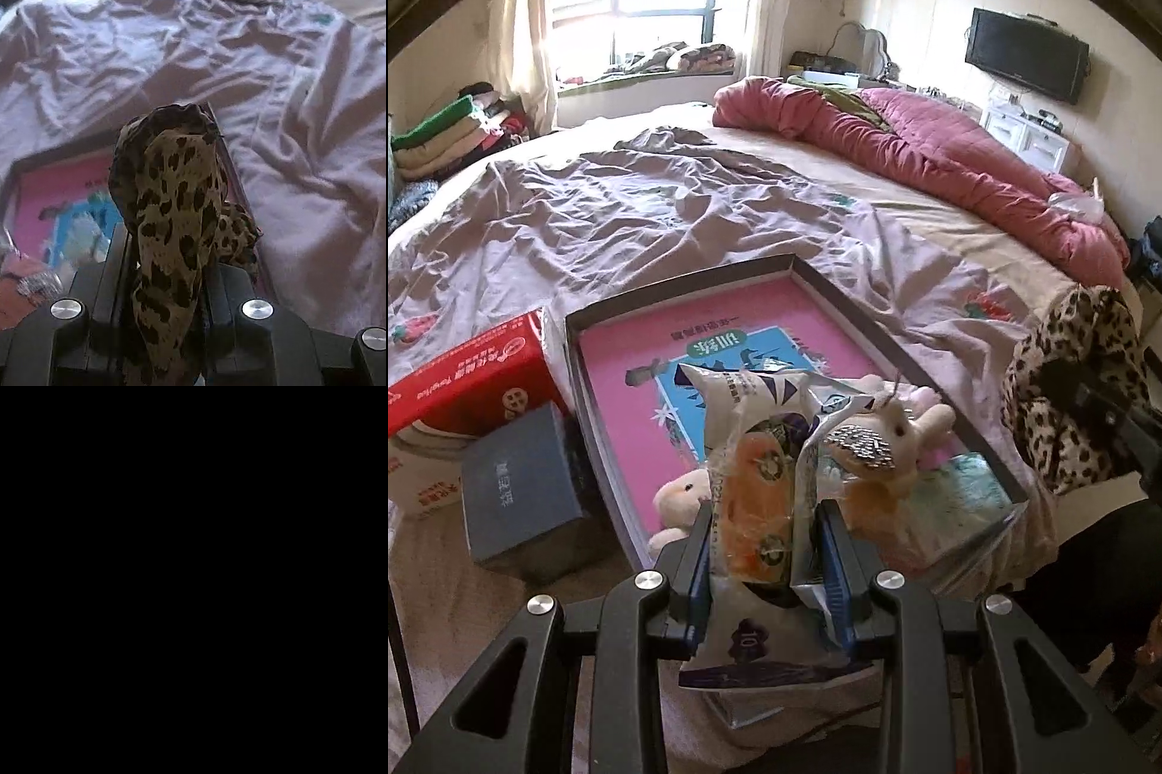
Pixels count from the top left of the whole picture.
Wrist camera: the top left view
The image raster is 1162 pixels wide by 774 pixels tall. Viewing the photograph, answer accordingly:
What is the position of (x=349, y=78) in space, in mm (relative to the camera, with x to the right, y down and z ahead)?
(166, -115, 372)

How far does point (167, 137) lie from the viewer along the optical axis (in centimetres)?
9.0

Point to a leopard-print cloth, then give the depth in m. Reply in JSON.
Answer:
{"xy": [174, 207], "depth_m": 0.086}

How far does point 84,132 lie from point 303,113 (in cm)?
24.8

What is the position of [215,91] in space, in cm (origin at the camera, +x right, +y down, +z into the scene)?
(2.7, -11.6, 43.8)

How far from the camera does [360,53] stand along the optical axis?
394 mm

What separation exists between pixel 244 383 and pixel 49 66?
27.63 inches

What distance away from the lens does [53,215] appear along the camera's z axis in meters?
0.358

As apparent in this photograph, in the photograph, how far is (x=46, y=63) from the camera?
664mm

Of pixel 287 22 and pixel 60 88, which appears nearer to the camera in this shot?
pixel 287 22

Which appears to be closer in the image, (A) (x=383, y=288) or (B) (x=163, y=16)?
(A) (x=383, y=288)

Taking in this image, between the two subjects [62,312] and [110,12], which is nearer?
[62,312]

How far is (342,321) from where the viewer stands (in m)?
0.218

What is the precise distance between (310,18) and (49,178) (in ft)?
1.428

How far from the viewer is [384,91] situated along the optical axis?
343 millimetres

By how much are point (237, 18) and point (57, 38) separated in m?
0.393

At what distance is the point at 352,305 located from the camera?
0.731ft

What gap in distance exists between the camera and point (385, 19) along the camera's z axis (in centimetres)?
48.6
